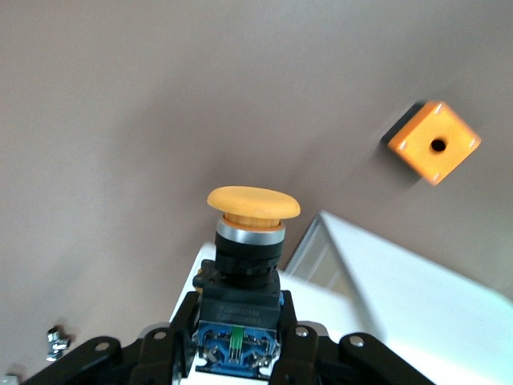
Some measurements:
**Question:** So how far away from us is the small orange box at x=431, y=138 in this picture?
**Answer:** Around 388mm

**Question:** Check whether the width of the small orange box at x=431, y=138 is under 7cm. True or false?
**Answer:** False

